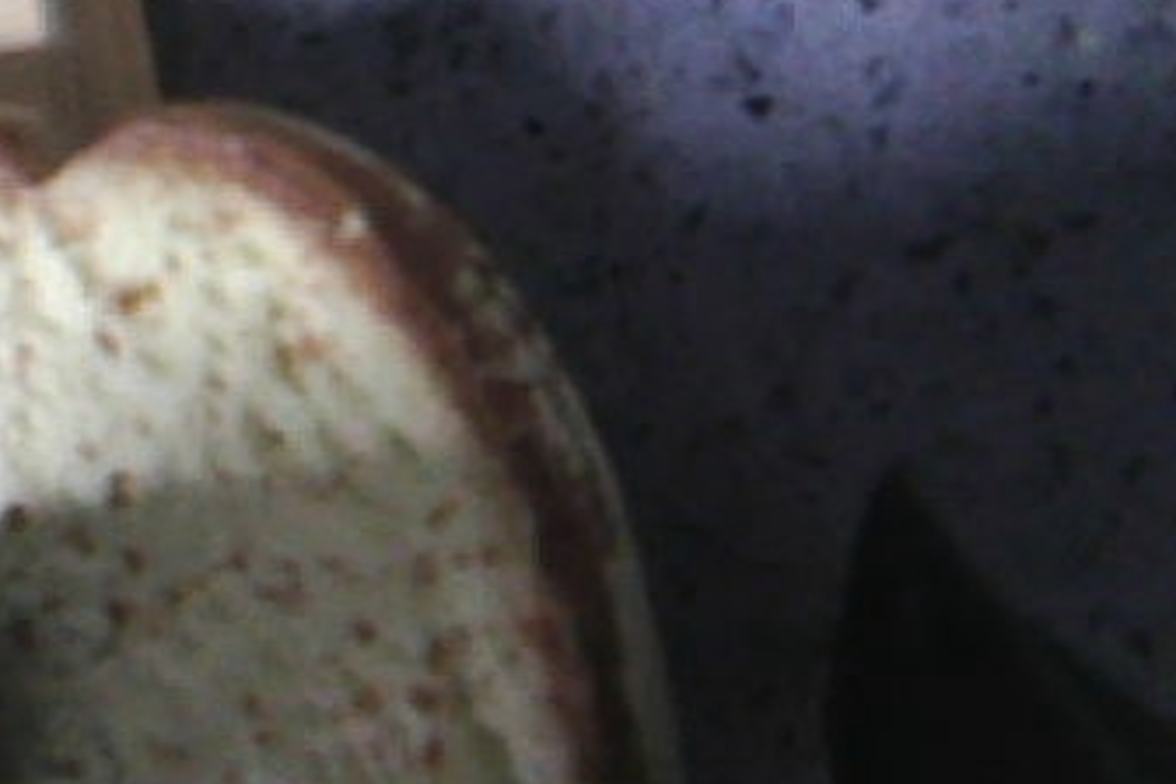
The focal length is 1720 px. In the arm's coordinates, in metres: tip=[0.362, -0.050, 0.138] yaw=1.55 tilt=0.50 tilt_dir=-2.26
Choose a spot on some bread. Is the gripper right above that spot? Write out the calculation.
Bread: pixel (239, 463)
Where the gripper would land: (393, 688)
Gap right in the image ≈ -0.009 m
Gap up in the image ≈ 0.015 m
Image right, in the arm's axes = (cos(yaw), sin(yaw)) = (cos(1.55), sin(1.55)) = (0.021, 1.000)
Image up, in the arm's axes = (-sin(yaw), cos(yaw)) = (-1.000, 0.021)
Move = gap right · image right + gap up · image up = -0.009 · (0.021, 1.000) + 0.015 · (-1.000, 0.021) = (-0.015, -0.009) m
New position = tip + move = (0.362, -0.050) + (-0.015, -0.009) = (0.347, -0.059) m
Distance to move = √((-0.015)² + (-0.009)²) = 0.017 m
Lined up (within 0.02 m)? 0.017 < 0.02, so yes
